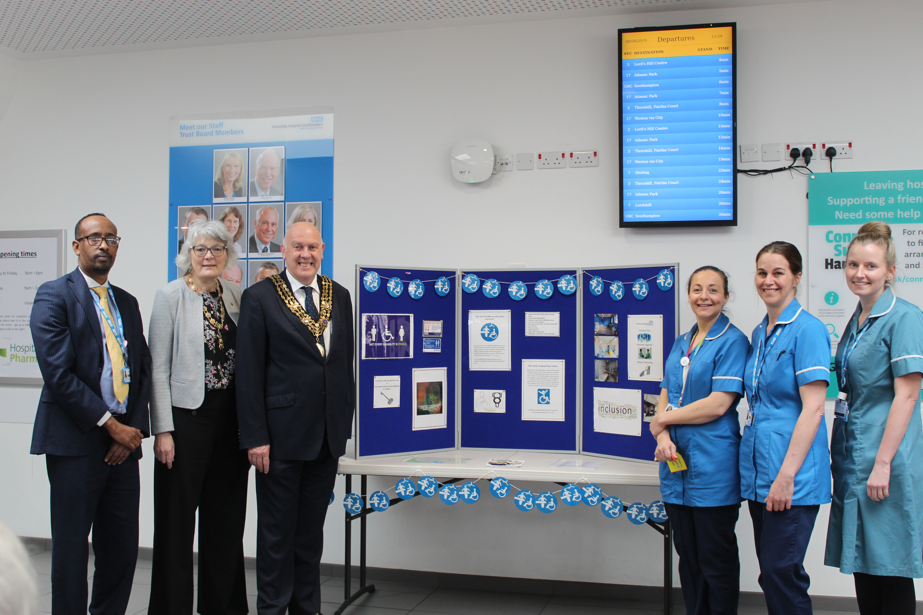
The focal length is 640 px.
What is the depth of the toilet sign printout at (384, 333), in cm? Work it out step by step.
Opposite edges: (361, 337), (413, 336)
Real size ~ 23.2 cm
Apparent size = sqrt((413 - 361)**2 + (337 - 336)**2) = 52 px
Distance from the camera = focal length * real size / apparent size = 640 * 23.2 / 52 = 285.5 cm
